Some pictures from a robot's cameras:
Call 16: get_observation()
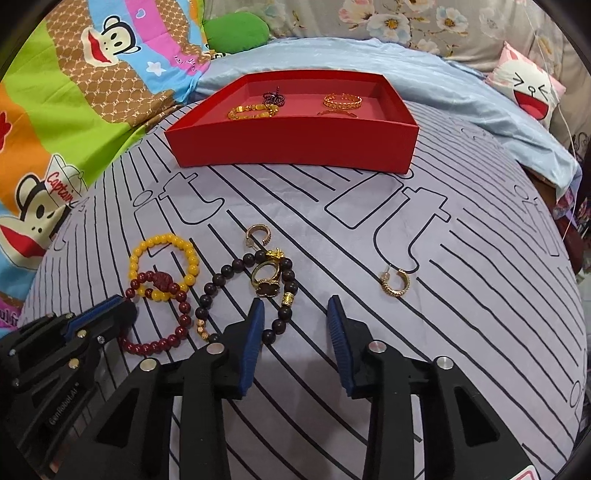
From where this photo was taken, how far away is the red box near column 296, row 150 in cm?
Estimated at 19.2 centimeters.

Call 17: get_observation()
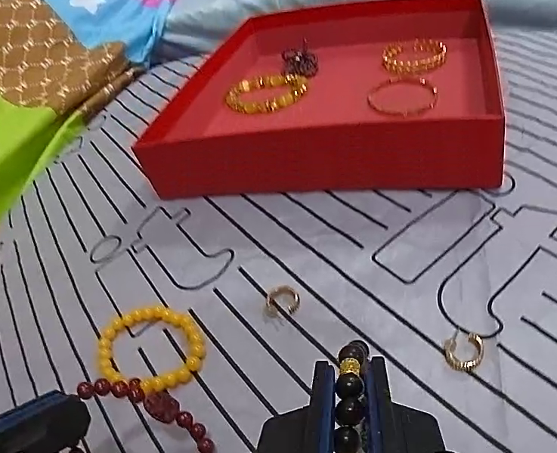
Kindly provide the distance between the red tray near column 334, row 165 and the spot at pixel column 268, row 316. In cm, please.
I get 9.8 centimeters.

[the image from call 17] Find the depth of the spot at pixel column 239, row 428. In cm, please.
Maybe 19.8 centimeters.

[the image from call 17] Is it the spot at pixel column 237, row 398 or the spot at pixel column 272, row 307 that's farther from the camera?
The spot at pixel column 272, row 307 is more distant.

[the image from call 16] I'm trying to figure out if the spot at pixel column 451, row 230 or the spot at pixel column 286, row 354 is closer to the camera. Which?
That's the spot at pixel column 286, row 354.

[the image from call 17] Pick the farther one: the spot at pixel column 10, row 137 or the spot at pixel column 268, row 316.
Farther: the spot at pixel column 10, row 137

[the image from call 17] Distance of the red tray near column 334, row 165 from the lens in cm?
Roughly 27.7 centimeters from the viewpoint.

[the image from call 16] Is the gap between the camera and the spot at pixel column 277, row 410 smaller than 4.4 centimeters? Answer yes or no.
No

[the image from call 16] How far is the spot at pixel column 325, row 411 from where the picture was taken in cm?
The spot at pixel column 325, row 411 sits about 9.0 centimeters away.

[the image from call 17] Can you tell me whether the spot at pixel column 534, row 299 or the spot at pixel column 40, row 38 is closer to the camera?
That would be the spot at pixel column 534, row 299.

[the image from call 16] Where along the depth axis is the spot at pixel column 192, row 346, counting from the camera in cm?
About 11.6 centimeters from the camera.

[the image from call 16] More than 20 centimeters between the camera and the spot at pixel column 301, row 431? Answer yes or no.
No

